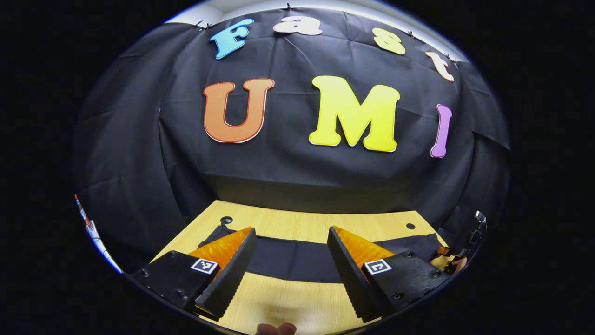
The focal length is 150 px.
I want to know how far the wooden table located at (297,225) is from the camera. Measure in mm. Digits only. 575
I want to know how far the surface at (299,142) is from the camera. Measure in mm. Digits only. 525
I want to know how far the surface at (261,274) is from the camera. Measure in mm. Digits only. 311
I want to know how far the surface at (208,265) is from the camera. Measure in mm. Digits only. 61
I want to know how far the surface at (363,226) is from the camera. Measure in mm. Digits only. 561
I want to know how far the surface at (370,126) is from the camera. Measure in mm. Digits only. 485
